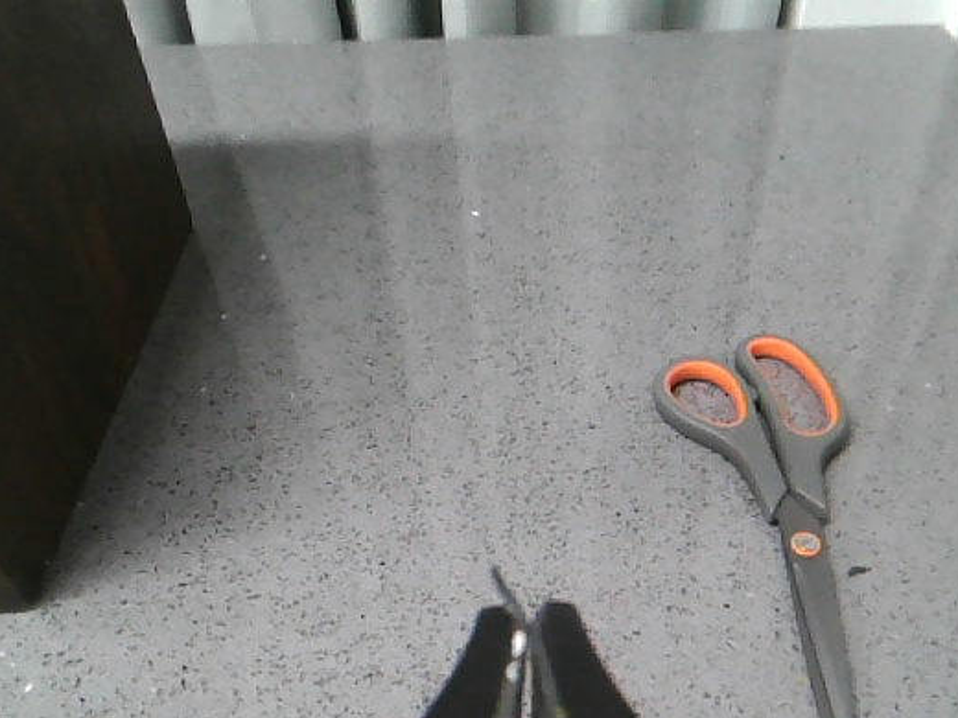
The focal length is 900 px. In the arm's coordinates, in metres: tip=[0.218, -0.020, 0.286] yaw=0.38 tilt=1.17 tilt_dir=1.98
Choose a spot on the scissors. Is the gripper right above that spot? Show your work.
Scissors: at (791, 497)
Where the gripper would land: below the picture
Gap right in the picture: about 0.089 m
Gap up in the picture: about 0.168 m
Picture right, in the arm's axes = (cos(yaw), sin(yaw)) = (cos(0.38), sin(0.38)) = (0.929, 0.371)
Picture up, in the arm's axes = (-sin(yaw), cos(yaw)) = (-0.371, 0.929)
Move = gap right * picture right + gap up * picture up = 0.089 * (0.929, 0.371) + 0.168 * (-0.371, 0.929) = (0.020, 0.189) m
Goal = tip + move = (0.218, -0.020) + (0.020, 0.189) = (0.238, 0.169) m
Distance to move = sqrt(0.020^2 + 0.189^2) = 0.190 m
Lined up (within 0.02 m)? 0.190 >= 0.02, so no
